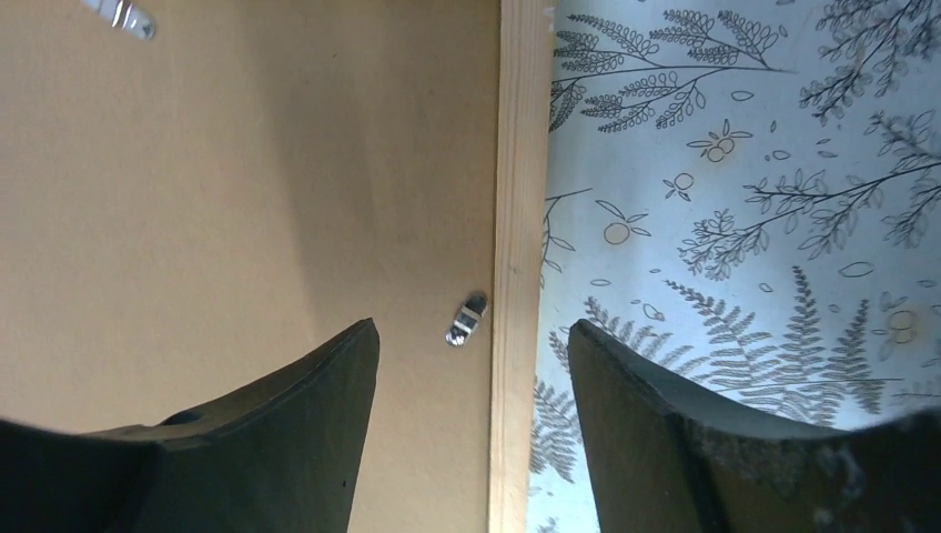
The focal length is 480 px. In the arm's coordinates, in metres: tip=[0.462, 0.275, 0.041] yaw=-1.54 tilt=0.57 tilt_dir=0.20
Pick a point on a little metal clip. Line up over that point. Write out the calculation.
Little metal clip: at (466, 318)
Where the gripper would land: (481, 297)
Error right in the image ~ -0.005 m
Error up in the image ~ -0.008 m
Image right, in the arm's axes = (cos(yaw), sin(yaw)) = (cos(-1.54), sin(-1.54)) = (0.031, -1.000)
Image up, in the arm's axes = (-sin(yaw), cos(yaw)) = (1.000, 0.031)
Move = error right * image right + error up * image up = -0.005 * (0.031, -1.000) + (-0.008) * (1.000, 0.031) = (-0.008, 0.005) m
New position = tip + move = (0.462, 0.275) + (-0.008, 0.005) = (0.454, 0.280) m
Length of the move = sqrt((-0.008)**2 + 0.005**2) = 0.009 m
Lined up to begin with (within 0.02 m)? 0.009 < 0.02, so yes
